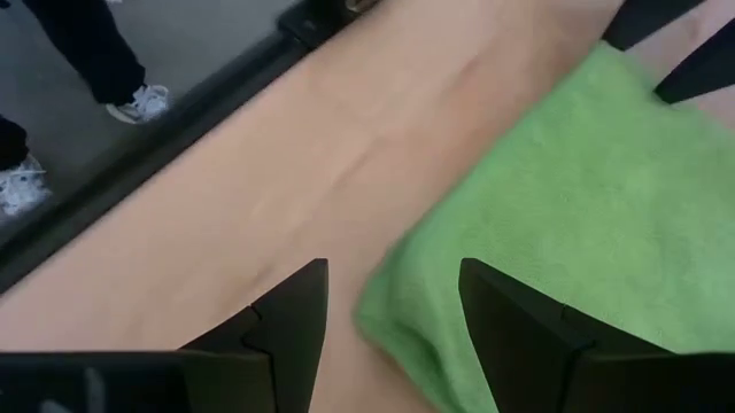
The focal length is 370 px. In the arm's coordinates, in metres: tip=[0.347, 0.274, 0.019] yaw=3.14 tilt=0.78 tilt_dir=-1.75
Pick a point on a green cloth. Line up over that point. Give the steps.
Green cloth: pixel (590, 208)
Going straight down, the gripper lands at: (382, 289)
Gap right in the image ≈ 0.095 m
Gap up in the image ≈ 0.039 m
Image right, in the arm's axes = (cos(yaw), sin(yaw)) = (cos(3.14), sin(3.14)) = (-1.000, 0.002)
Image up, in the arm's axes = (-sin(yaw), cos(yaw)) = (-0.002, -1.000)
Move = gap right × image right + gap up × image up = 0.095 × (-1.000, 0.002) + 0.039 × (-0.002, -1.000) = (-0.095, -0.039) m
Goal = tip + move = (0.347, 0.274) + (-0.095, -0.039) = (0.252, 0.235) m
Distance to move = √((-0.095)² + (-0.039)²) = 0.103 m
Lined up already (within 0.02 m)? 0.103 ≥ 0.02, so no
